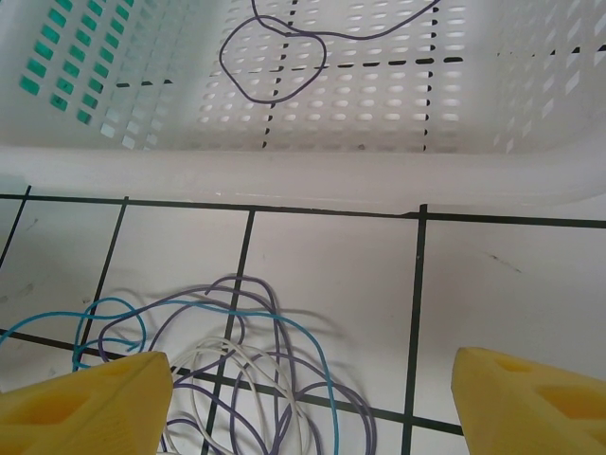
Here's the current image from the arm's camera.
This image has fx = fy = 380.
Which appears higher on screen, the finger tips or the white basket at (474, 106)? In the frame, the white basket at (474, 106) appears higher than the finger tips.
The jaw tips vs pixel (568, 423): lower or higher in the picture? The jaw tips are higher in the picture.
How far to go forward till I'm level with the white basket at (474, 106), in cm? That'd be 14.4 cm.
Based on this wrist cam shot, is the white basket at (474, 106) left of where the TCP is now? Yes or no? No
